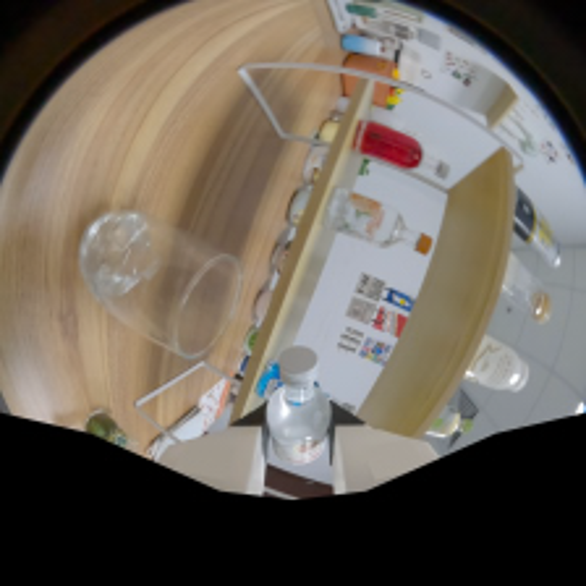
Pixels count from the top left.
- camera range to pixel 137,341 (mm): 230
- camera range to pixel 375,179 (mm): 1799
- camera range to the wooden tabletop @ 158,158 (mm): 158
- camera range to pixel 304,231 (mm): 163
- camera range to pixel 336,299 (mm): 1989
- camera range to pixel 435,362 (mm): 193
